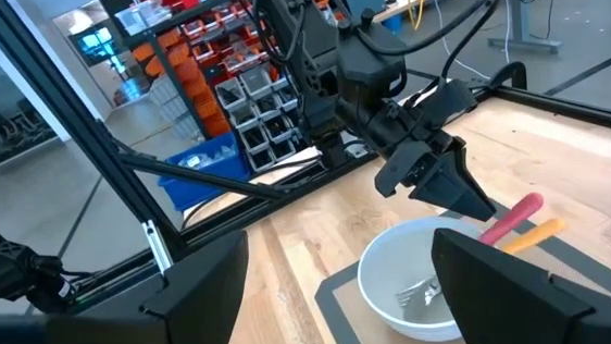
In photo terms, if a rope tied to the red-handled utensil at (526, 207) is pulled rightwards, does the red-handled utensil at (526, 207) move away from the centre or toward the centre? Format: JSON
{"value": "away from the centre"}
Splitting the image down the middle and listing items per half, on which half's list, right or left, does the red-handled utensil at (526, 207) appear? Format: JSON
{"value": "right"}
